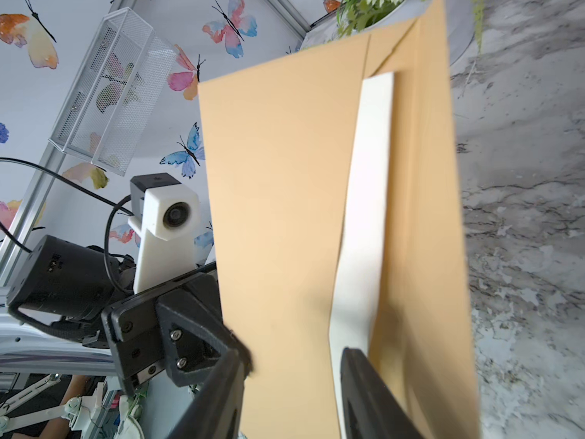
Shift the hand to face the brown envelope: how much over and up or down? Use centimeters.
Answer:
0.3 centimeters to the left, then 7.7 centimeters up
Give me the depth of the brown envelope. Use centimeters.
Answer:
10.1 centimeters
